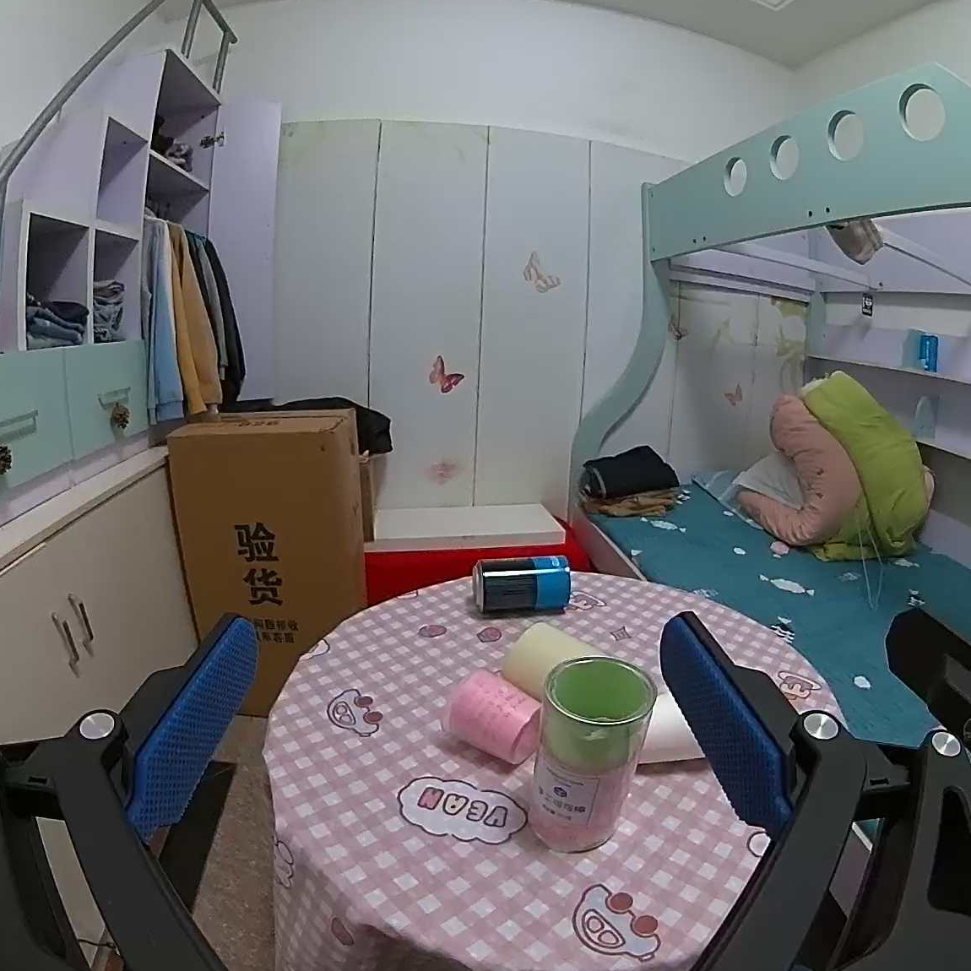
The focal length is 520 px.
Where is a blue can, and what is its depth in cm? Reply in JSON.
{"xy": [523, 584], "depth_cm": 59.2}
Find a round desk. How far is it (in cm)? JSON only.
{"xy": [424, 882], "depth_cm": 25.8}
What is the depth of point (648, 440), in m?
1.964
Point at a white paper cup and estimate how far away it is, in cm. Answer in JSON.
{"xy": [664, 735], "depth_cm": 33.6}
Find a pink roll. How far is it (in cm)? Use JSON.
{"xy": [490, 718], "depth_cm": 36.6}
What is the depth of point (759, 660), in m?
0.477
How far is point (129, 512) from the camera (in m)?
0.945
